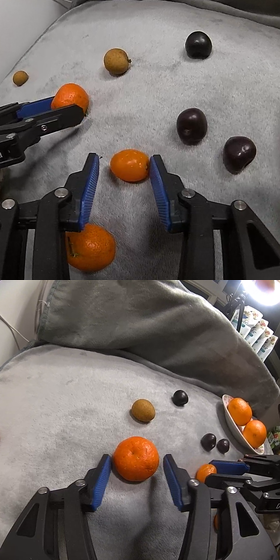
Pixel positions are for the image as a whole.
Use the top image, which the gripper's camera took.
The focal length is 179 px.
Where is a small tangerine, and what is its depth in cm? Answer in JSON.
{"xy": [130, 165], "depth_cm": 11.8}
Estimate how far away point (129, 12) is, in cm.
25.1
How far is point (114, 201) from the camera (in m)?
0.122
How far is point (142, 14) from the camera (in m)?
0.235
